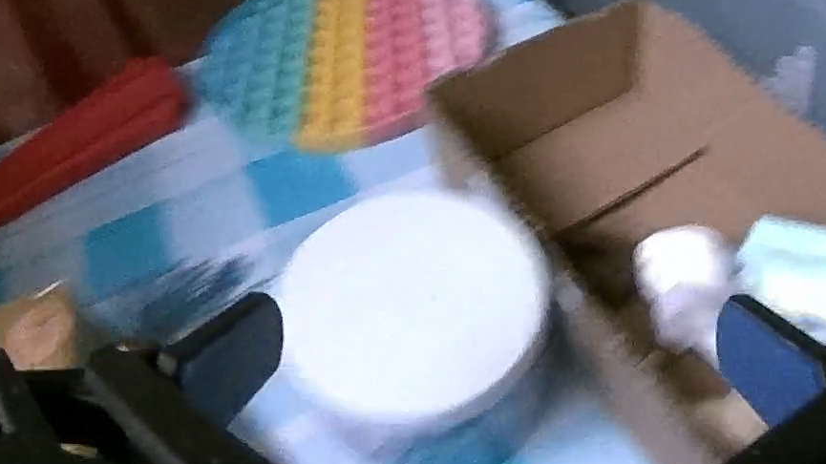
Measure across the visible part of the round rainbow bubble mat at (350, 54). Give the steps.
Physical size ≈ 20.3 cm
Edges: (199, 98), (495, 13)
Size in the image = sqrt((495 - 199)^2 + (98 - 13)^2) = 308 px
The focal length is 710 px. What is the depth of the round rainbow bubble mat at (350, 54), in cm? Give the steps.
Distance = focal length * physical size / size in the image = 710 * 20.3 / 308 = 46.8 cm
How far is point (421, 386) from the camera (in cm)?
21.7
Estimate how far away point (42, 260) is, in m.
0.344
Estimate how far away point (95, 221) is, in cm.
36.5
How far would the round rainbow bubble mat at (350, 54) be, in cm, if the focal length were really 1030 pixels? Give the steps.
Distance = focal length * physical size / size in the image = 1030 * 20.3 / 308 = 67.9 cm
